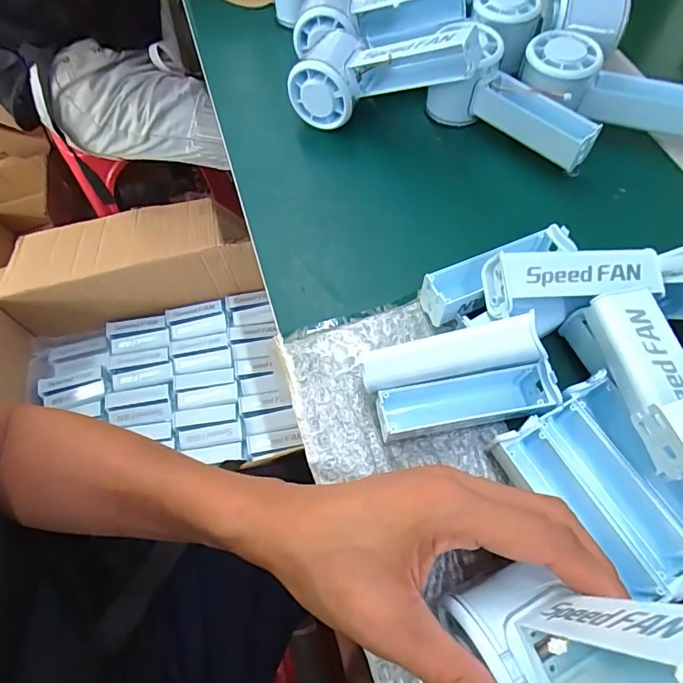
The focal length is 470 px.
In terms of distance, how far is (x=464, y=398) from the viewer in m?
0.296

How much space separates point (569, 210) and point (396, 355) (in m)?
0.329

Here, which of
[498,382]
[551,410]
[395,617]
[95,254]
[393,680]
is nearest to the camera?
[395,617]

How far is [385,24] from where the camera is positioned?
0.425m

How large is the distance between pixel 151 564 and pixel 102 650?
0.063 m

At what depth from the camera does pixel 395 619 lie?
189mm

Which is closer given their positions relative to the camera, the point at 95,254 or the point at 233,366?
the point at 233,366

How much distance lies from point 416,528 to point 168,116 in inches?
30.50

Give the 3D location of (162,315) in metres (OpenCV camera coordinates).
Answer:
(-0.324, -0.046, 0.851)

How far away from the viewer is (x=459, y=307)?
0.991ft

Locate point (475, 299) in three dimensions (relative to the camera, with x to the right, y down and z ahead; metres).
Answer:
(0.087, -0.027, 0.304)

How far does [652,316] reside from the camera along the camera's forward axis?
0.841ft

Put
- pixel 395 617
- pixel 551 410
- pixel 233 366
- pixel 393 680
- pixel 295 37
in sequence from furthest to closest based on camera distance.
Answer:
pixel 233 366, pixel 295 37, pixel 551 410, pixel 393 680, pixel 395 617

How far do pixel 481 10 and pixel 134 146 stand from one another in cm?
59.1

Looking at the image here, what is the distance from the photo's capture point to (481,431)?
287 mm

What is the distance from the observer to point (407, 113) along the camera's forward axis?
0.418m

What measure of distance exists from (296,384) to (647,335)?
20.5cm

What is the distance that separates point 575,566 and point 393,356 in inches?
5.24

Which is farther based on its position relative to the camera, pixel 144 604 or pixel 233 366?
pixel 233 366

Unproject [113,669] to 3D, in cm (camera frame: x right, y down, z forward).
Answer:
(-16.0, 23.1, 33.0)

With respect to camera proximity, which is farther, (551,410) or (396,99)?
(396,99)

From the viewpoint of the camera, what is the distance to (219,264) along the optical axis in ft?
2.572

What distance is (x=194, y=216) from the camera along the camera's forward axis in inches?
33.79
